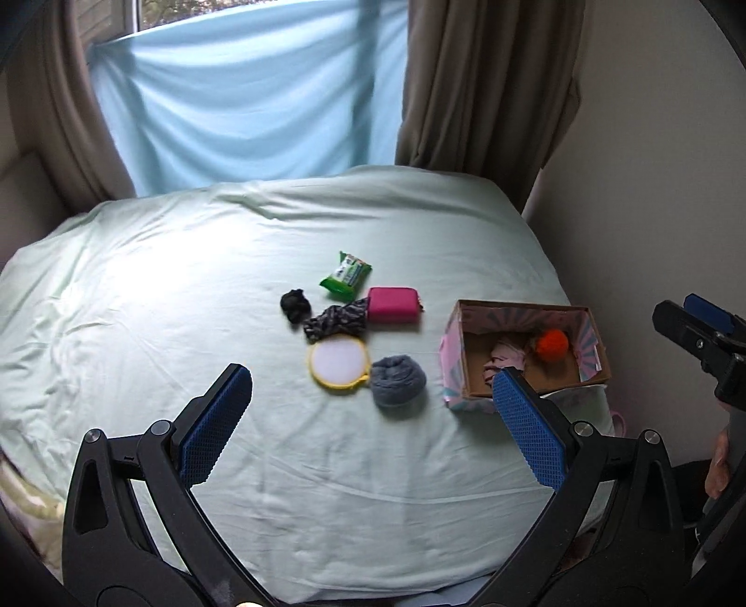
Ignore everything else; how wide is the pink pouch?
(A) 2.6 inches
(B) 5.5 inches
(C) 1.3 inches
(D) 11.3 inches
(A) 2.6 inches
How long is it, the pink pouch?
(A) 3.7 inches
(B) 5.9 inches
(A) 3.7 inches
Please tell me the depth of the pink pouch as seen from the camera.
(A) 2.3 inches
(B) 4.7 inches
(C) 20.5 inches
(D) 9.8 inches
(C) 20.5 inches
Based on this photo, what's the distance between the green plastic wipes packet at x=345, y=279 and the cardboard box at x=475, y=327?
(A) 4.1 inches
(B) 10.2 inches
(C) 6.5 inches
(B) 10.2 inches
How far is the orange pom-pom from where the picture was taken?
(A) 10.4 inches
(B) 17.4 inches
(B) 17.4 inches
